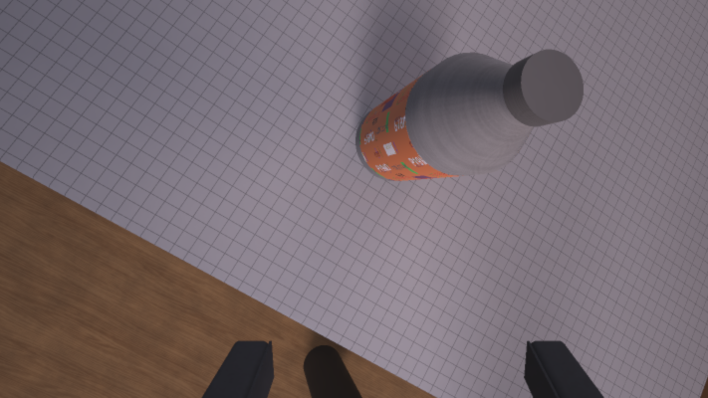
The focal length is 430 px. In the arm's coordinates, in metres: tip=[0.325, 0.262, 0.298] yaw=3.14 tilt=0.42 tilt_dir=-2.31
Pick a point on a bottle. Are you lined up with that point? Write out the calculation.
Bottle: pixel (467, 115)
Going straight down, the gripper lands at: (300, 247)
Offset right in the picture ≈ 0.060 m
Offset up in the picture ≈ 0.079 m
Picture right, in the arm's axes = (cos(yaw), sin(yaw)) = (cos(3.14), sin(3.14)) = (-1.000, 0.002)
Picture up, in the arm's axes = (-sin(yaw), cos(yaw)) = (-0.002, -1.000)
Move = offset right * picture right + offset up * picture up = 0.060 * (-1.000, 0.002) + 0.079 * (-0.002, -1.000) = (-0.060, -0.079) m
Goal = tip + move = (0.325, 0.262) + (-0.060, -0.079) = (0.265, 0.183) m
Length of the move = sqrt((-0.060)^2 + (-0.079)^2) = 0.099 m
Lined up (within 0.02 m)? 0.099 >= 0.02, so no
